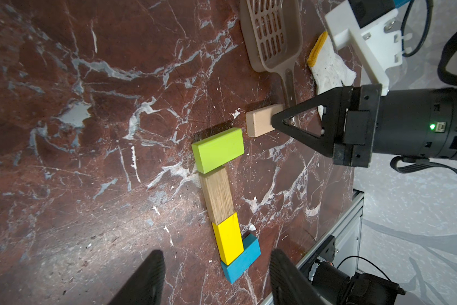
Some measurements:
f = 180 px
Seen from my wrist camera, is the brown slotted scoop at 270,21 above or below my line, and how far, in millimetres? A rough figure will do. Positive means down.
-124
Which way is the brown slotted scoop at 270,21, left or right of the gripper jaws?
right
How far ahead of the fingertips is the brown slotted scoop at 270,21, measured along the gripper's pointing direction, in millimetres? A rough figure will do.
222
